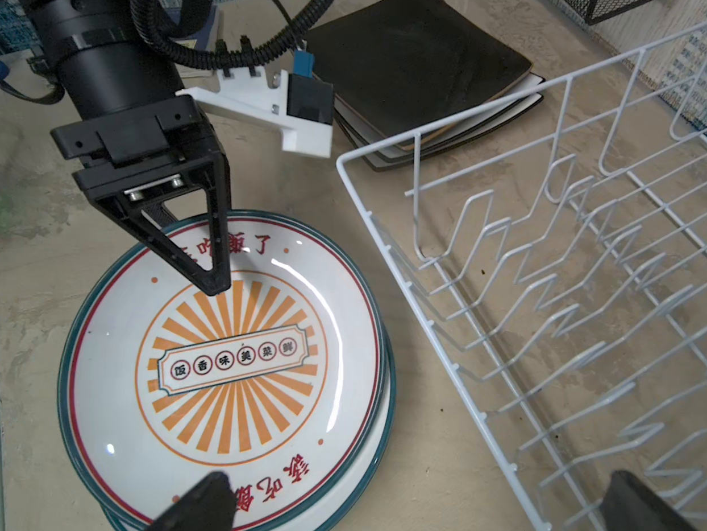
> Is point 344,423 less than 20 inches out from the lens?
yes
> Give the depth of point 122,50 relative to the camera. Round it.
It's roughly 9 inches from the lens.
> What distance is point 282,286 from the camera at? Round it.
Around 12 inches.
> Which of point 237,469 or point 541,235 is the shorter distance from the camera?
The closer one is point 237,469.
